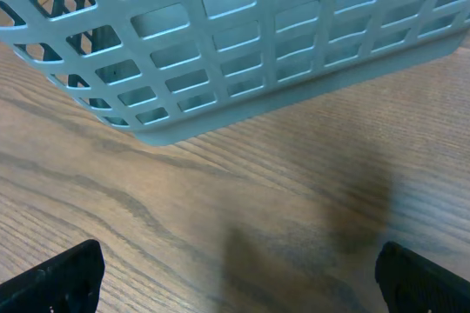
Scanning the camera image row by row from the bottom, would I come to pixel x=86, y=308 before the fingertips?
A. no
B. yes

B

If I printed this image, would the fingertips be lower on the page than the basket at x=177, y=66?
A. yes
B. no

A

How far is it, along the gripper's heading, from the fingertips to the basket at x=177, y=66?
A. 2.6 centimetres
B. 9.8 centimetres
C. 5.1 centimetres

B

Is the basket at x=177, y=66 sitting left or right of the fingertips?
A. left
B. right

A

